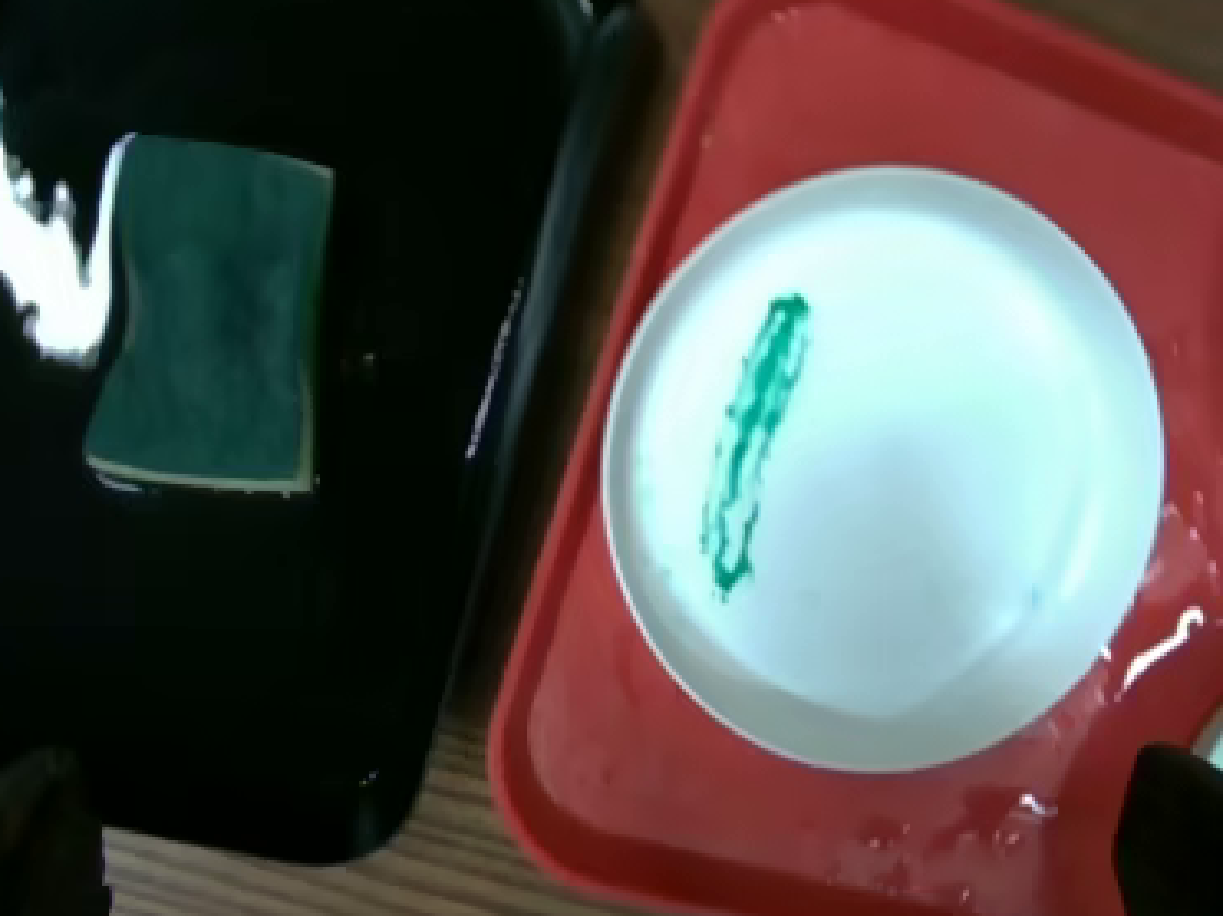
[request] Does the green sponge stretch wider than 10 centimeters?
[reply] No.
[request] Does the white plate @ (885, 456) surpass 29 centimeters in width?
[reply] No.
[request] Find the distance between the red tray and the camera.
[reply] ~34.0 centimeters.
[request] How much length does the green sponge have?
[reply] ~9.5 centimeters.
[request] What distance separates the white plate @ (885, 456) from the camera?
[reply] ~34.5 centimeters.
